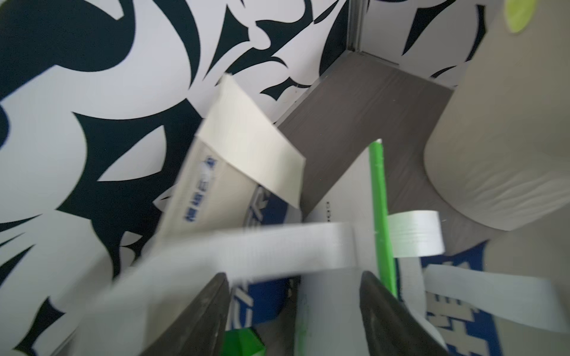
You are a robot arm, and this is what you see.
So how far away from us is the spot at (x=298, y=118) in this picture?
A) 99 centimetres
B) 50 centimetres
B) 50 centimetres
What's the range from the camera to the spot at (x=343, y=61)?
A) 56 centimetres
B) 101 centimetres
A) 56 centimetres
What's the 3D distance the spot at (x=343, y=61) to the spot at (x=454, y=147)?
A) 38 centimetres
B) 82 centimetres
A) 38 centimetres
Is the spot at (x=193, y=204) nearer to the camera than the spot at (x=392, y=127), or the other way round?
A) the spot at (x=193, y=204)
B) the spot at (x=392, y=127)
A) the spot at (x=193, y=204)
How far from the camera would you say the spot at (x=111, y=222) is?
A) 78 centimetres
B) 34 centimetres
C) 51 centimetres
B) 34 centimetres
For this image, is the camera closer to the spot at (x=132, y=211) or not, when compared with the spot at (x=454, y=147)?
A) No
B) Yes
A) No
